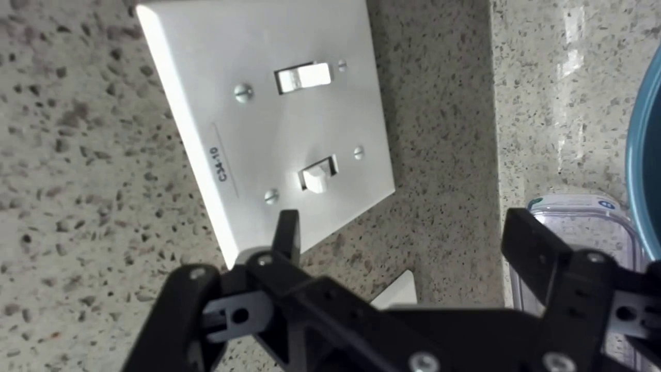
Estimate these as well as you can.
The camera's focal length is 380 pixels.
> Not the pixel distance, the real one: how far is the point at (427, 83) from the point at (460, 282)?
~17.2 cm
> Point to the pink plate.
There isn't a pink plate in this view.
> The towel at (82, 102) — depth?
The camera can't see the towel from here.
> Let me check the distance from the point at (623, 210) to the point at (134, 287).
~31.6 cm
